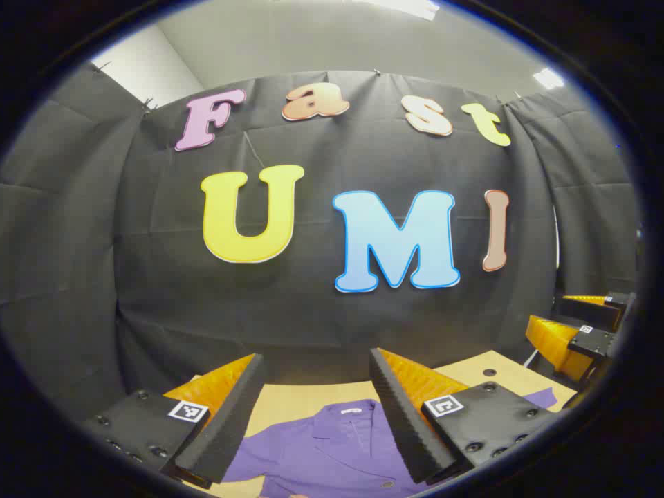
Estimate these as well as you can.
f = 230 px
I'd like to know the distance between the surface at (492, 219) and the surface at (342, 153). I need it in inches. around 22.5 inches
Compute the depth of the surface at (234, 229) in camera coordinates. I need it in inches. around 24.5 inches
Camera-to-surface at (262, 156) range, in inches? around 26.1 inches
